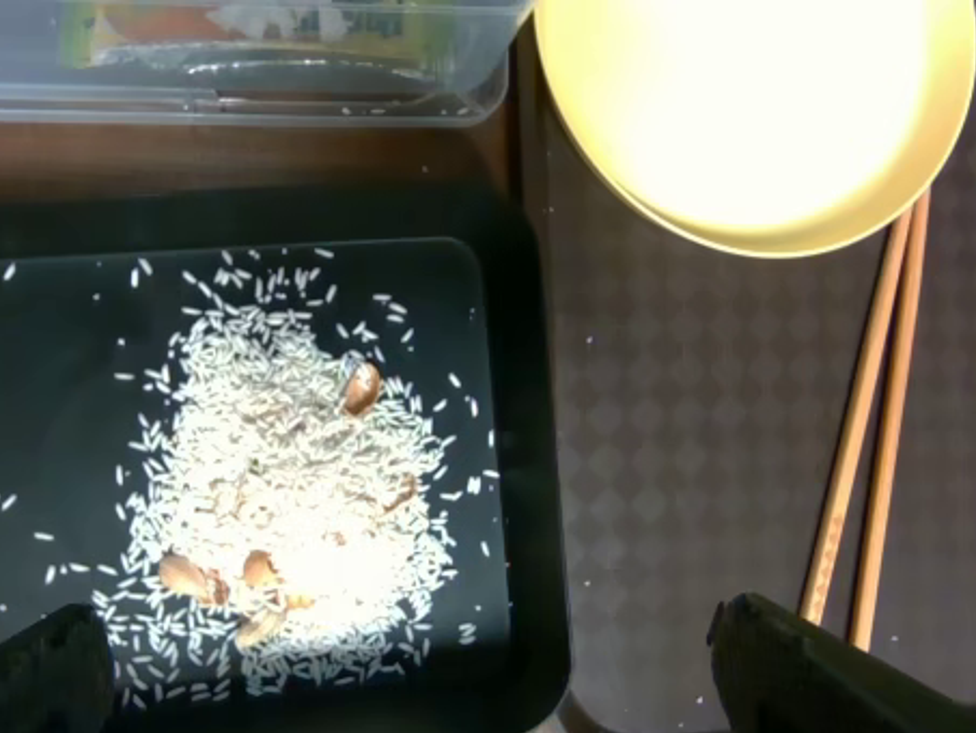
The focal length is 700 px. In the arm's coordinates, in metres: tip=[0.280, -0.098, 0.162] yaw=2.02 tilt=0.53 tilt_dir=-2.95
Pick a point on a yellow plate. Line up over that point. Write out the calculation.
Yellow plate: pixel (761, 115)
Spot straight below the gripper: (335, 503)
Offset right in the image ≈ 0.173 m
Offset up in the image ≈ 0.159 m
Image right, in the arm's axes = (cos(yaw), sin(yaw)) = (cos(2.02), sin(2.02)) = (-0.434, 0.901)
Image up, in the arm's axes = (-sin(yaw), cos(yaw)) = (-0.901, -0.434)
Move = offset right × image right + offset up × image up = 0.173 × (-0.434, 0.901) + 0.159 × (-0.901, -0.434) = (-0.218, 0.087) m
Target = tip + move = (0.280, -0.098) + (-0.218, 0.087) = (0.062, -0.011) m
Distance to move = √((-0.218)² + 0.087²) = 0.235 m
Lined up before the move (within 0.02 m)? 0.235 ≥ 0.02, so no
